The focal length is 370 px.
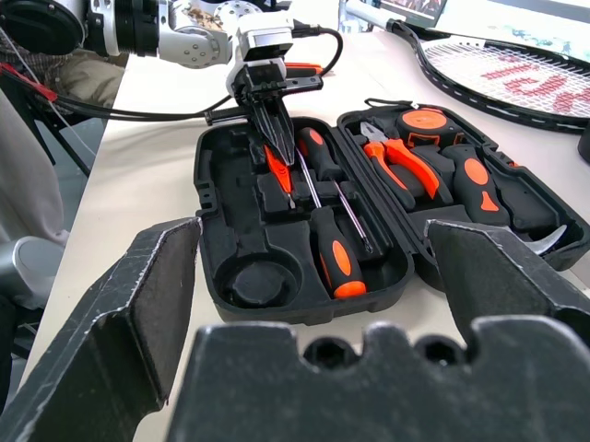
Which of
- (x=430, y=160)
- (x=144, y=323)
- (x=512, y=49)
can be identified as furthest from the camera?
(x=512, y=49)

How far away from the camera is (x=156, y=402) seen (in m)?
0.070

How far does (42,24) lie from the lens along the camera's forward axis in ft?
1.021

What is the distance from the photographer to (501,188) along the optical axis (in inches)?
12.35

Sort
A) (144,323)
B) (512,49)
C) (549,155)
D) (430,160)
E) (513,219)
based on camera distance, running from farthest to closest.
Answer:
1. (512,49)
2. (549,155)
3. (430,160)
4. (513,219)
5. (144,323)

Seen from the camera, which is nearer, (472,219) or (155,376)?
(155,376)

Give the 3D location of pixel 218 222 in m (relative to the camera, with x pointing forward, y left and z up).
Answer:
(0.283, 0.056, -0.004)

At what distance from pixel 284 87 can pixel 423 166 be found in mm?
150

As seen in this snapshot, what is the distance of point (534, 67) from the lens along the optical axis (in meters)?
0.588

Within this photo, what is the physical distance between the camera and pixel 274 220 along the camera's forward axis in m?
0.306

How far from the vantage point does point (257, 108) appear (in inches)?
13.64

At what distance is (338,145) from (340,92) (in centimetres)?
20.4

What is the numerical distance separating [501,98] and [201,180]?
1.435 feet

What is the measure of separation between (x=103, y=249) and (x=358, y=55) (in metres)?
0.546

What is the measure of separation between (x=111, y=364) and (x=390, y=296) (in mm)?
192

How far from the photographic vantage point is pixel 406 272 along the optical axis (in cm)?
23.9

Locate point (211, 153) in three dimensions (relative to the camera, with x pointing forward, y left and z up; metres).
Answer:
(0.356, 0.077, 0.063)

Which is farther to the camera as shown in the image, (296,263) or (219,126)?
(219,126)

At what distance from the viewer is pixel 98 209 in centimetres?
33.0

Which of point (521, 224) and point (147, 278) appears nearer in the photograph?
point (147, 278)

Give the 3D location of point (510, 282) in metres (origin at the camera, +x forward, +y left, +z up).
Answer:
(0.065, -0.040, -0.012)

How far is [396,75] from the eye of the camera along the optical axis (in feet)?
1.902

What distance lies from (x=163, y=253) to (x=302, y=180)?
0.867 ft
